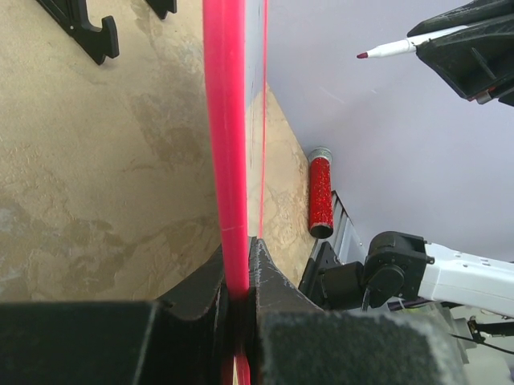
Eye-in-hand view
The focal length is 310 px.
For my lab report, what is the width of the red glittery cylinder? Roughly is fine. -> Something like 4 cm.
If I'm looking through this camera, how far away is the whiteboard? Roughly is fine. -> The camera is 63 cm from the whiteboard.
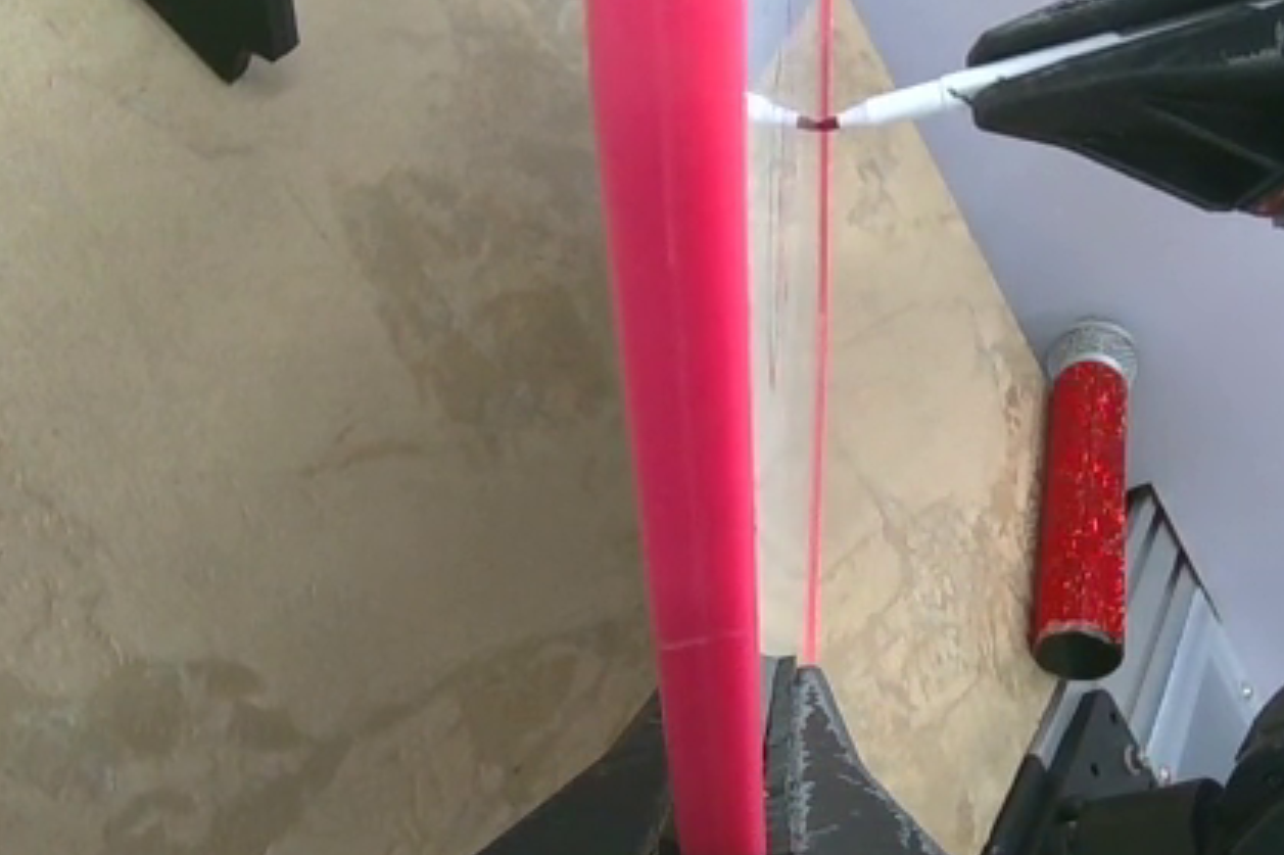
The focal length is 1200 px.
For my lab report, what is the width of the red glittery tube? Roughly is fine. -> Something like 4 cm.
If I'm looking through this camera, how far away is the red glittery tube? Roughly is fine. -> The camera is 65 cm from the red glittery tube.
